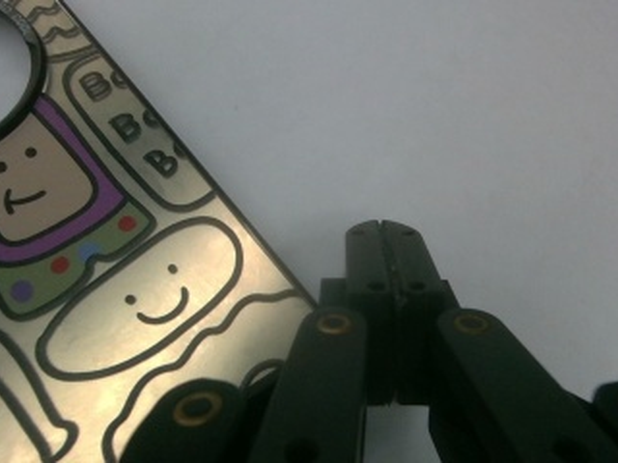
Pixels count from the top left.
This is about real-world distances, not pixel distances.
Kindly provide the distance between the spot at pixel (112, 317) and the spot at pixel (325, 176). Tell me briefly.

Estimated: 67 mm.

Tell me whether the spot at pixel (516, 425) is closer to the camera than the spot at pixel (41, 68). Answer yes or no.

Yes

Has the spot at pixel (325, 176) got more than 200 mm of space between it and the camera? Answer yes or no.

No

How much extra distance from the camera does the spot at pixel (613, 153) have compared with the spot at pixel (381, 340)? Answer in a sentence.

The spot at pixel (613, 153) is farther by 62 mm.

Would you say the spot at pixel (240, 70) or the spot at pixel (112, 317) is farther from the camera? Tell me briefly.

The spot at pixel (240, 70), by depth.

